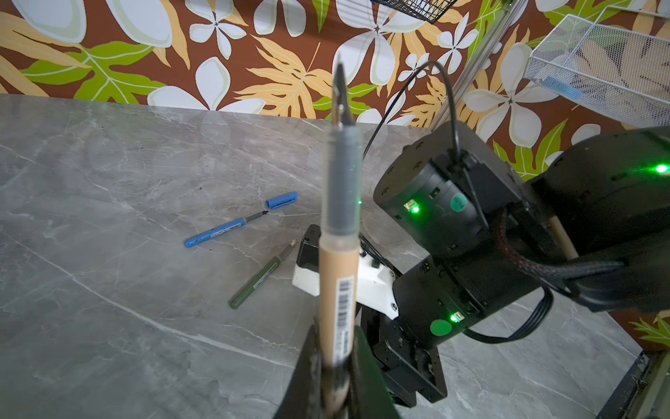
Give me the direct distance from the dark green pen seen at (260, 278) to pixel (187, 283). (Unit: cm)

8.4cm

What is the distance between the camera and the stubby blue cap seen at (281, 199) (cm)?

40.2cm

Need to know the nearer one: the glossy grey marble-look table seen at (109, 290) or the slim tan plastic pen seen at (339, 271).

The slim tan plastic pen

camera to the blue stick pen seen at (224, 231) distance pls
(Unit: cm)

33.7cm

